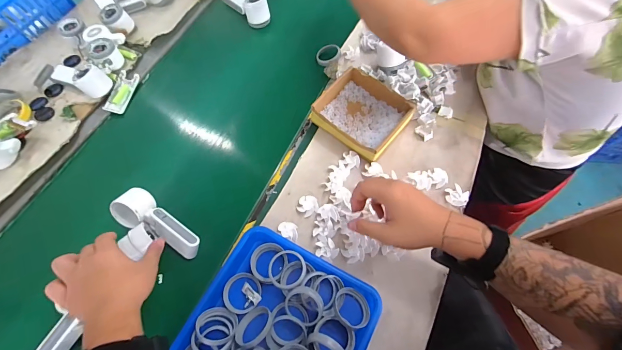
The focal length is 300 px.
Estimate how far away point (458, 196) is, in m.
0.549
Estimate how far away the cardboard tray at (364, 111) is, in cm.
61.6
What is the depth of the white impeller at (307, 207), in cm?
55.1
